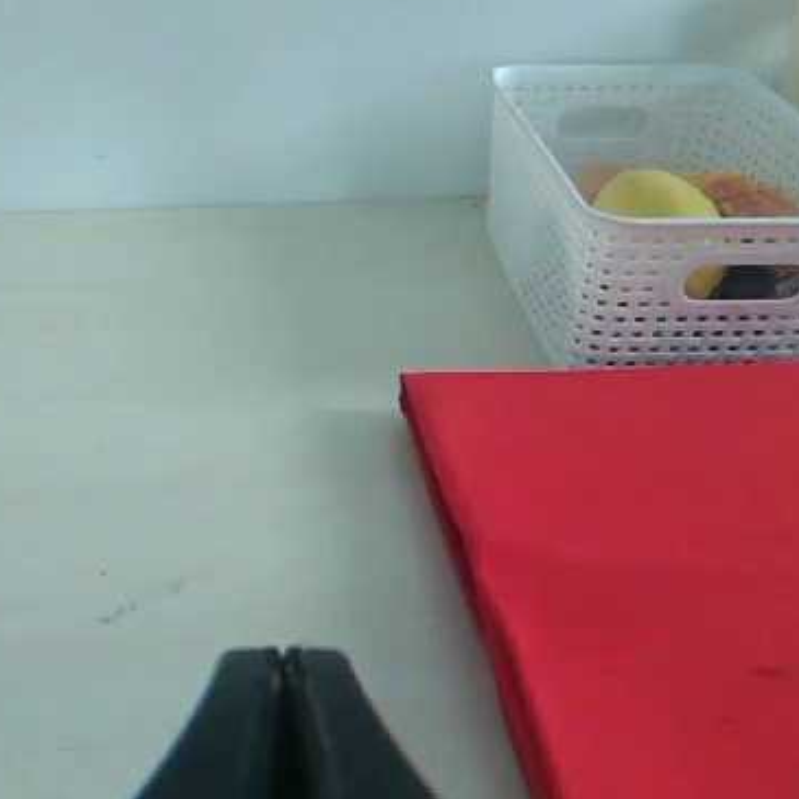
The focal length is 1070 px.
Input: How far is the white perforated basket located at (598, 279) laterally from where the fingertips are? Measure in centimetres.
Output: right: 13.4
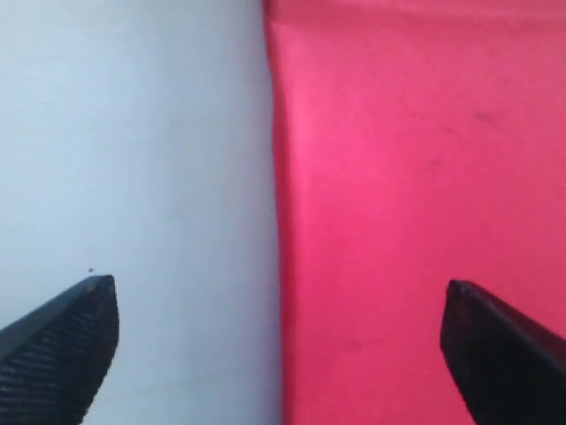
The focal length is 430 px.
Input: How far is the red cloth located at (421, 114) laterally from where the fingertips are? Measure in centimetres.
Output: right: 5.6
